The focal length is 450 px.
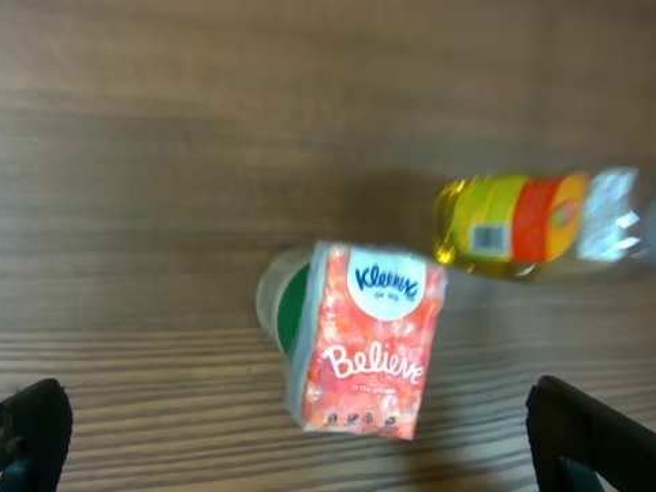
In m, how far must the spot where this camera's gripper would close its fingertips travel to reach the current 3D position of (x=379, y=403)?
0.100

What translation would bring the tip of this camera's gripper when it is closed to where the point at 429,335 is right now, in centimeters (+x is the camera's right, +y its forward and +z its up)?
(4.8, 8.8, -0.2)

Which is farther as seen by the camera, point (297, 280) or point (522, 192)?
point (522, 192)

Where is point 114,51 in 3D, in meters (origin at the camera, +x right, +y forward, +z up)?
(-0.119, 0.239, 0.109)

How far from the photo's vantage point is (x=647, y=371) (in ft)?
1.265

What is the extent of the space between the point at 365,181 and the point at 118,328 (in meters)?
0.176

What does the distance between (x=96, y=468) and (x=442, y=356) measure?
0.757 feet

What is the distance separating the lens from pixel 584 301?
1.178ft

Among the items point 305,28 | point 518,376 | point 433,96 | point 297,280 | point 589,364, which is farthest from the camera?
point 589,364

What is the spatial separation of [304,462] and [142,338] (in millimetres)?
132

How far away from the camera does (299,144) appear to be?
27.7 cm

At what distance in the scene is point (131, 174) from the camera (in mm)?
245

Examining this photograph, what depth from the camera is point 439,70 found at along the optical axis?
30.7 centimetres

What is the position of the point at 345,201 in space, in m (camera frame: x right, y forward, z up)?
(0.011, 0.288, 0.029)

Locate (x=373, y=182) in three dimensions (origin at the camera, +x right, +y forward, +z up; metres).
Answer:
(0.030, 0.294, 0.042)

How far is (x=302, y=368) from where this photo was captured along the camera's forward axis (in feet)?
0.609

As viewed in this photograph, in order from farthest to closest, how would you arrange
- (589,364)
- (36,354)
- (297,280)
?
(589,364)
(36,354)
(297,280)

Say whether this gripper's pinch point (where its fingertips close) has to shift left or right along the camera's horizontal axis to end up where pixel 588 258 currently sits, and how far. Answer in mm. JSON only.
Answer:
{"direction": "right", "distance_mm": 125}

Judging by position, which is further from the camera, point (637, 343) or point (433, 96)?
point (637, 343)

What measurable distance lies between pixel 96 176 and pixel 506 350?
0.302 metres

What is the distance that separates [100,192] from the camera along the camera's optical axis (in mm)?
240

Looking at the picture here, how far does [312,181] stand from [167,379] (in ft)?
0.487

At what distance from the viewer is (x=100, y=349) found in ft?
0.797

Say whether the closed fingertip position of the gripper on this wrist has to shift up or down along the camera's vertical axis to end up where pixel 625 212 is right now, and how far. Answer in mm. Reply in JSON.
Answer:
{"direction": "up", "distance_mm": 48}

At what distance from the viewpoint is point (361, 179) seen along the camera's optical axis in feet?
0.956

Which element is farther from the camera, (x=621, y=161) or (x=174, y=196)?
(x=621, y=161)

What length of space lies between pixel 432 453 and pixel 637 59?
1.136ft
